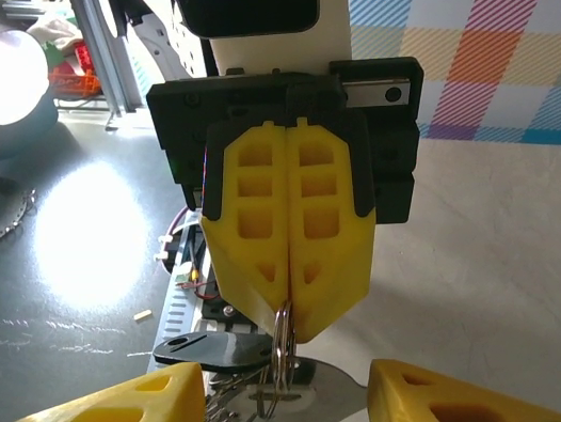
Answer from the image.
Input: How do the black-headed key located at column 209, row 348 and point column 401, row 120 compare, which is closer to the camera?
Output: the black-headed key located at column 209, row 348
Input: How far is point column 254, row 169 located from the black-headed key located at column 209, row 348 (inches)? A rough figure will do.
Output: 2 inches
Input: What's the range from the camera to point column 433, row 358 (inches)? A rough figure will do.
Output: 19 inches
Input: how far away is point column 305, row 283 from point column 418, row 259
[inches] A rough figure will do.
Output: 19 inches
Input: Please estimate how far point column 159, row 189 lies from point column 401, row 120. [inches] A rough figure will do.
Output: 21 inches
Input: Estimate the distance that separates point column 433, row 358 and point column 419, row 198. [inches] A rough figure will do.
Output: 10 inches
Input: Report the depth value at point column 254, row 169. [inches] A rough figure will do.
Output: 5 inches
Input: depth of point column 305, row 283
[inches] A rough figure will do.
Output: 4 inches
